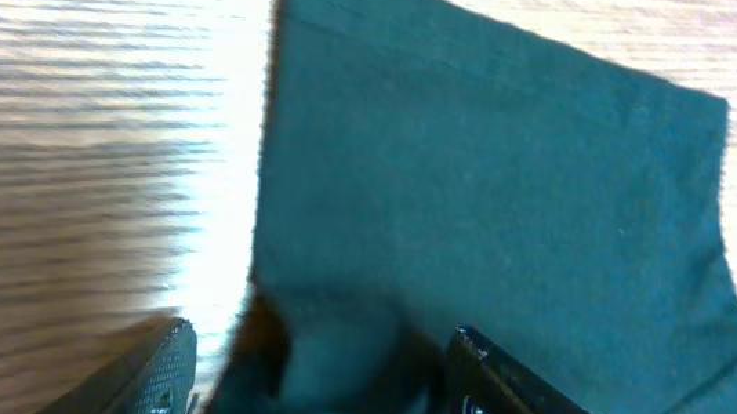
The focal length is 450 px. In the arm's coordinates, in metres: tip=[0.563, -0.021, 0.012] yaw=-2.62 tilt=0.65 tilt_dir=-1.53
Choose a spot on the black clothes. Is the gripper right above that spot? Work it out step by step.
Black clothes: at (489, 184)
Going straight down, the gripper lands at: (304, 332)
Error right in the image: about 0.058 m
Error up in the image: about 0.038 m
Image right, in the arm's axes = (cos(yaw), sin(yaw)) = (cos(-2.62), sin(-2.62)) = (-0.867, -0.498)
Image up, in the arm's axes = (-sin(yaw), cos(yaw)) = (0.498, -0.867)
Move = error right * image right + error up * image up = 0.058 * (-0.867, -0.498) + 0.038 * (0.498, -0.867) = (-0.031, -0.062) m
New position = tip + move = (0.563, -0.021) + (-0.031, -0.062) = (0.532, -0.083) m
Length of the move = sqrt((-0.031)^2 + (-0.062)^2) = 0.069 m
Lined up (within 0.02 m)? 0.069 >= 0.02, so no
